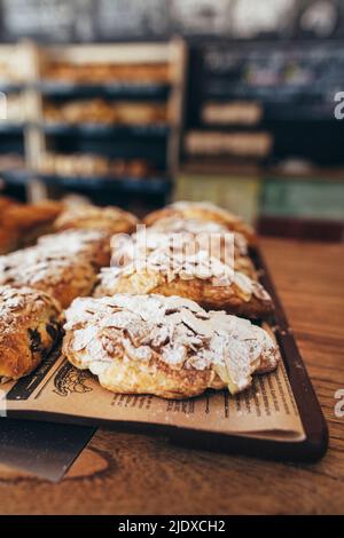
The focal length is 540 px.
Q: I want to know how far the display shelf located at (x=111, y=183) is from the camera. Write numbers in words.
A: Two hundred fifty-nine centimetres
Q: What is the maximum extent of the display shelf located at (x=111, y=183)? Write numbers in words.
A: Sixty-five centimetres
